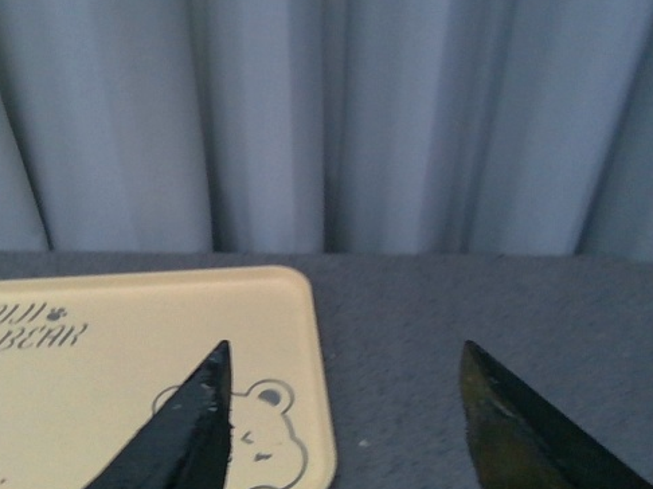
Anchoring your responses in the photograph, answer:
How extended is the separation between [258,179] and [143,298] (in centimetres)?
15.1

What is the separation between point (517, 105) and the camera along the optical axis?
478 mm

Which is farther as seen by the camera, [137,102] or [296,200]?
[296,200]

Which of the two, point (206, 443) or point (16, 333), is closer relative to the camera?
point (206, 443)

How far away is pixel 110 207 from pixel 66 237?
0.234ft

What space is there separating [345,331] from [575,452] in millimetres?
370

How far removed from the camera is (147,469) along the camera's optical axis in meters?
0.067

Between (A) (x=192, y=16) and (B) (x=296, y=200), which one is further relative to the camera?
(B) (x=296, y=200)

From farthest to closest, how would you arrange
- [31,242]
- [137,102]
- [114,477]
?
[31,242] → [137,102] → [114,477]

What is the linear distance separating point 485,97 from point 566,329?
0.209m

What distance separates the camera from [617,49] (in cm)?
42.2

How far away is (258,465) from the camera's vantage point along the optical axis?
33.0 cm

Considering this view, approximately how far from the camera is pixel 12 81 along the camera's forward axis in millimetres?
432

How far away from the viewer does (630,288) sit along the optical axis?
1.622 ft

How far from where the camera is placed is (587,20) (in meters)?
0.419

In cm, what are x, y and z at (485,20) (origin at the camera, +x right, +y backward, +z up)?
(12.9, -43.9, 18.2)

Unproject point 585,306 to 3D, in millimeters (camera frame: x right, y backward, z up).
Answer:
(221, -472, -53)

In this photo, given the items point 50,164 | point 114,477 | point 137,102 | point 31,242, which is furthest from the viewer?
point 31,242

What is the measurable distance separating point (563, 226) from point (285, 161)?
0.270 m

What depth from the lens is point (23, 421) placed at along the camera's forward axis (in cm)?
35.5

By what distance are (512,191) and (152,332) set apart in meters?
0.353

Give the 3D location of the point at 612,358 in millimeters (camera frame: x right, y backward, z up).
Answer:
(216, -419, -86)

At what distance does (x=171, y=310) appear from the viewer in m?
0.457
